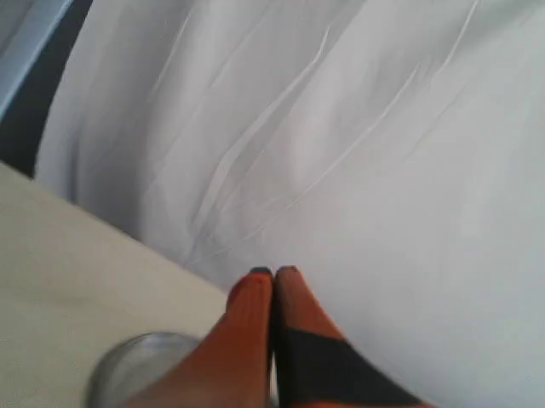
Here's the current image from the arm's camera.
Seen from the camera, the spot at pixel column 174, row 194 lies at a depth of 0.826 m.
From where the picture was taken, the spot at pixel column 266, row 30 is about 0.741 m away.
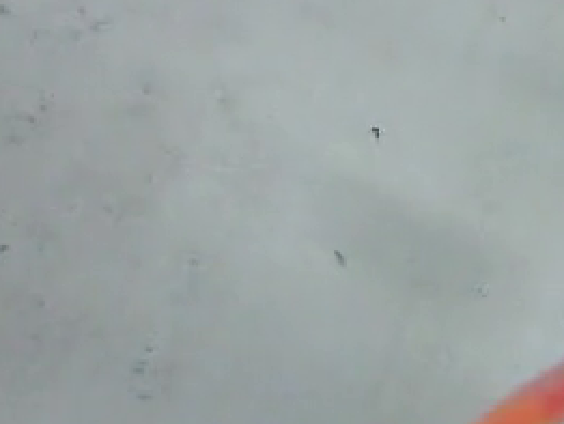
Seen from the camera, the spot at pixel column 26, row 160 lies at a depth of 0.268 m.
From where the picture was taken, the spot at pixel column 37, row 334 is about 0.262 m away.
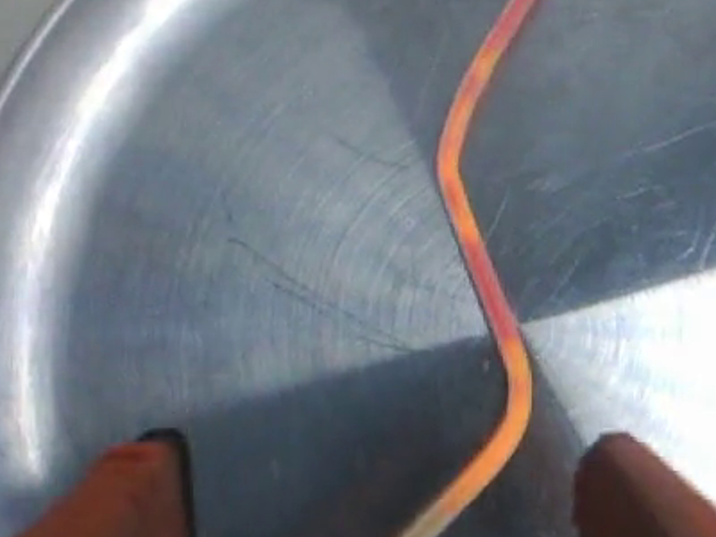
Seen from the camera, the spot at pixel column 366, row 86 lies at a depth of 0.207 m.
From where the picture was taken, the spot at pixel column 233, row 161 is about 0.207 m away.
